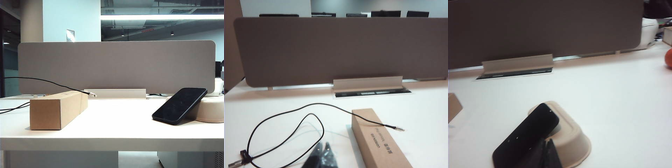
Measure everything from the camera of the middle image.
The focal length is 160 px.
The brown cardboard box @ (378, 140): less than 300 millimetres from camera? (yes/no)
no
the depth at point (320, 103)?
Approximately 67.7 centimetres.
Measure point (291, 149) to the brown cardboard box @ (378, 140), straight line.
Around 23.3 centimetres.
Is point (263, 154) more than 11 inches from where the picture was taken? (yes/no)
yes
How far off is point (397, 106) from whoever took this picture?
Roughly 64.5 centimetres from the viewpoint.
